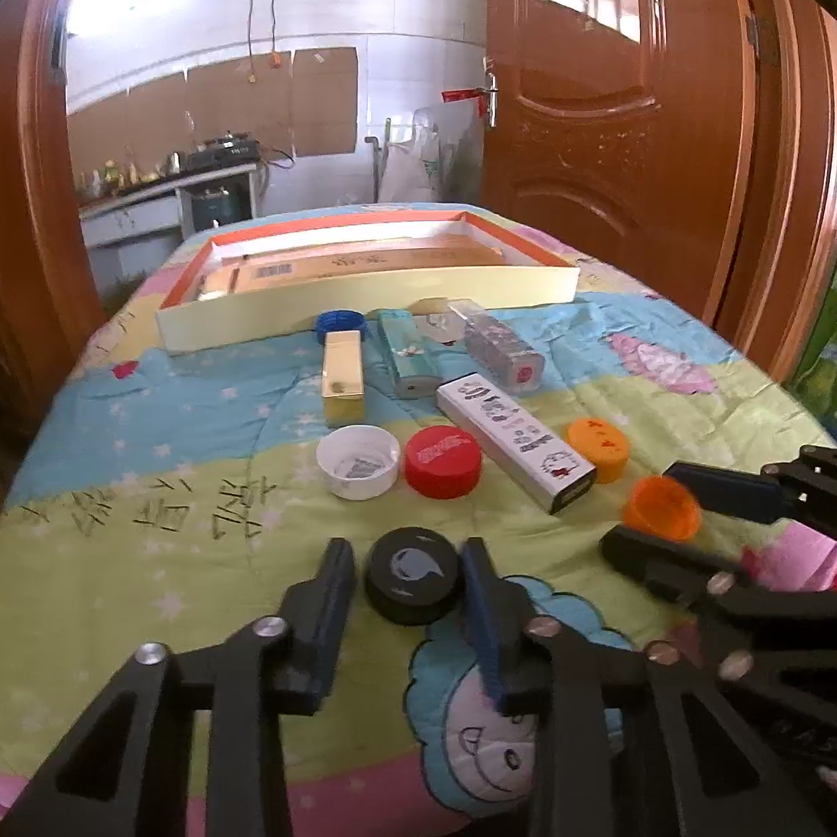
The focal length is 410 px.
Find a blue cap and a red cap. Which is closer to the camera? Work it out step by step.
Blue cap: pixel (337, 319), depth: about 23.8 cm
Red cap: pixel (443, 456), depth: about 14.9 cm
Compare the depths: 14.9 < 23.8
Closer to the camera: red cap
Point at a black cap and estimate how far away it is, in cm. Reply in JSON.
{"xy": [414, 568], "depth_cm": 11.3}
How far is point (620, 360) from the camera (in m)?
0.229
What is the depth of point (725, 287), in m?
0.482
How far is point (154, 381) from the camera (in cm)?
20.4
